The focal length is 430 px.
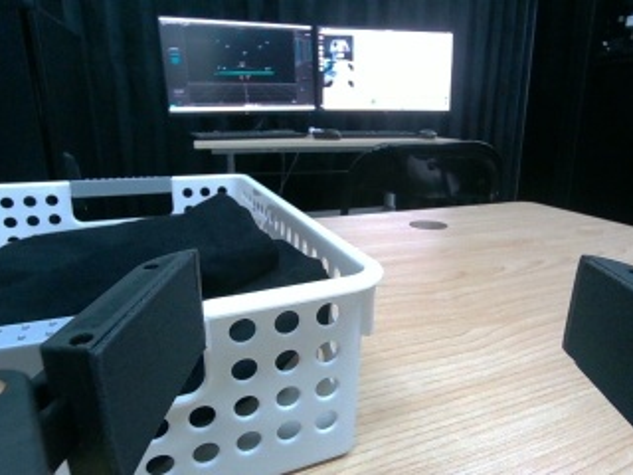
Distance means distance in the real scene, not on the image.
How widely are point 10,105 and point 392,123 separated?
141.6cm

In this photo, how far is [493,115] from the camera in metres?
2.169

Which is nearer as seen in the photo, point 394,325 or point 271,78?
point 394,325

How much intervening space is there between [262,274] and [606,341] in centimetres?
17.4

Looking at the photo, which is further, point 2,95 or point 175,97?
point 175,97

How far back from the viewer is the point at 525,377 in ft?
0.768

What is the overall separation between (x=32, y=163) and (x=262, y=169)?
0.850 metres

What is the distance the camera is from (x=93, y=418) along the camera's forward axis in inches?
2.19

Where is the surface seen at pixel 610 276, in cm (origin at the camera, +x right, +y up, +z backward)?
(5.6, -0.7, -7.8)

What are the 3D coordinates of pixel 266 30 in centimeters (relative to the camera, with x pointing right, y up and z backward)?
(-18.0, 74.3, -154.2)

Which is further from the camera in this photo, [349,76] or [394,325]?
[349,76]

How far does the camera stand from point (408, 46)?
1668 mm

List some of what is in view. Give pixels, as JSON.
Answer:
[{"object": "cloth", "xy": [107, 254]}]

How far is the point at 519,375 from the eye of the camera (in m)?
0.237

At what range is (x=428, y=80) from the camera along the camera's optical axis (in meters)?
1.736

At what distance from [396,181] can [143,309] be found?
1033mm

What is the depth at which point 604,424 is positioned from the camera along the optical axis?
19.7 cm

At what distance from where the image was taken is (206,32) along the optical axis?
4.890 feet
